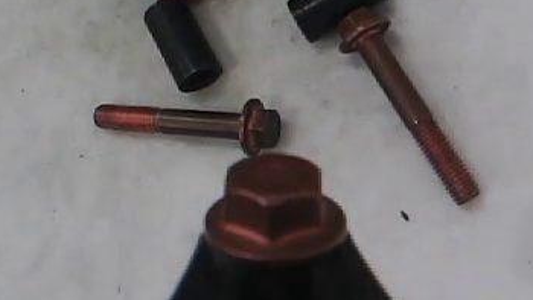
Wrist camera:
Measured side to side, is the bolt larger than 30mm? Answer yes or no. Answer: no
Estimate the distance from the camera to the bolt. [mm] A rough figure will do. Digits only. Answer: 95
